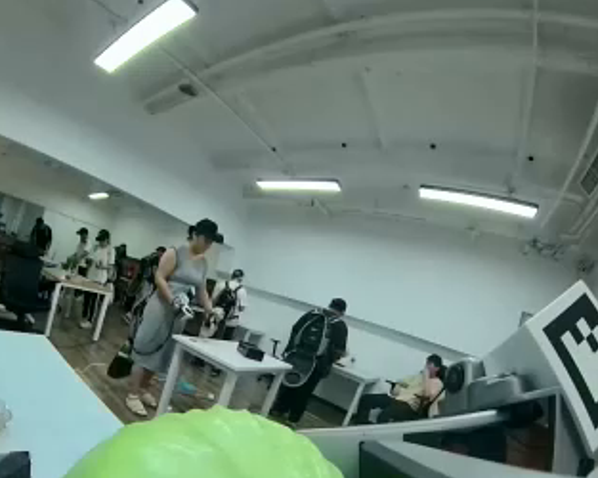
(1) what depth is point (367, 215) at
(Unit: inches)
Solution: 191.2 inches.
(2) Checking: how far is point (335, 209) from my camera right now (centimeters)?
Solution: 477.0 centimeters.
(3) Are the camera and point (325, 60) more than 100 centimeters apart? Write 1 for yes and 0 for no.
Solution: 1
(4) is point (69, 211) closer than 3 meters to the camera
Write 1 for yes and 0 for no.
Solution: 0
